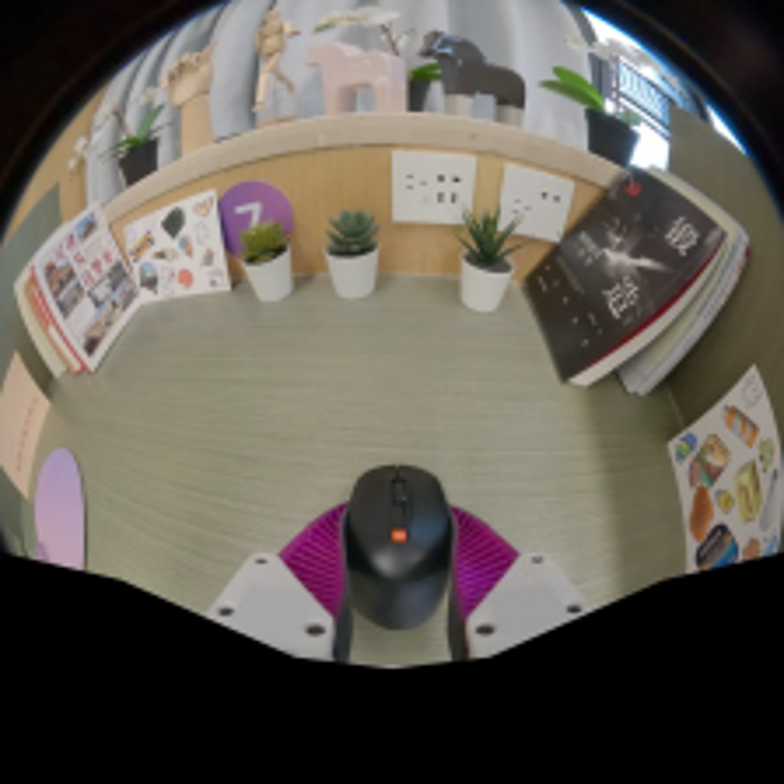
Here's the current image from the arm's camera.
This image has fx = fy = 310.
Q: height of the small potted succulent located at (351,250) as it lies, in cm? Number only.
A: 9.3
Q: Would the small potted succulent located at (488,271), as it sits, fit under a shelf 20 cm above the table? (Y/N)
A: Y
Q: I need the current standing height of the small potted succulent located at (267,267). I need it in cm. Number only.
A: 8.8
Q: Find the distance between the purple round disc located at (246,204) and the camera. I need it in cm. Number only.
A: 29.3
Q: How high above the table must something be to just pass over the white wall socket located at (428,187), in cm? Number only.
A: 15.8
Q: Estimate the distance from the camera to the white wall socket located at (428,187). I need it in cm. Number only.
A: 27.4
